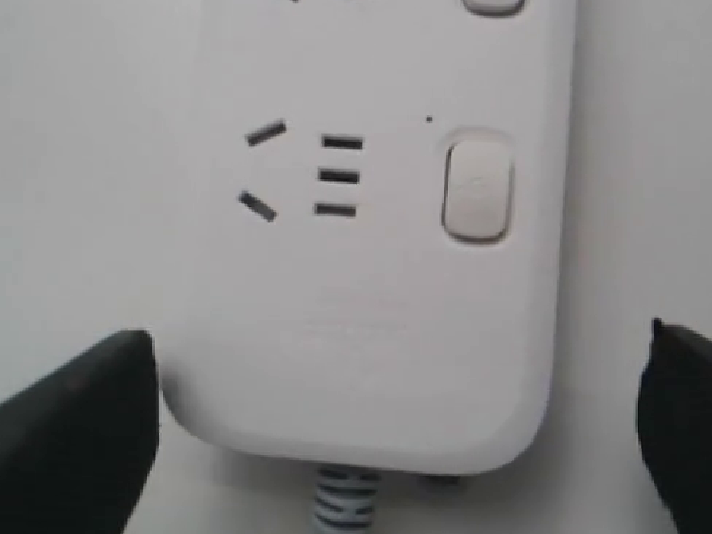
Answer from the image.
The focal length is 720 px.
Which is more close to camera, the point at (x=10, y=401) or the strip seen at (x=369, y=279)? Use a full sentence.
Comparing the point at (x=10, y=401) with the strip seen at (x=369, y=279), the nearer to the camera is the point at (x=10, y=401).
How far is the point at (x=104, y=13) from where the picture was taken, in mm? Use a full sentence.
From the lens, the point at (x=104, y=13) is about 172 mm away.
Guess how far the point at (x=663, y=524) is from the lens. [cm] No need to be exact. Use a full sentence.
The estimated depth of the point at (x=663, y=524) from the camera is 15 cm.
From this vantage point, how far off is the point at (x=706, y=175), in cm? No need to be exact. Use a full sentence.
The range from the camera to the point at (x=706, y=175) is 15 cm.
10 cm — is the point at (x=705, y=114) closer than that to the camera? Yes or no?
no
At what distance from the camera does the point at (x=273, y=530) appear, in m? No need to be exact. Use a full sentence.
The depth of the point at (x=273, y=530) is 0.16 m.
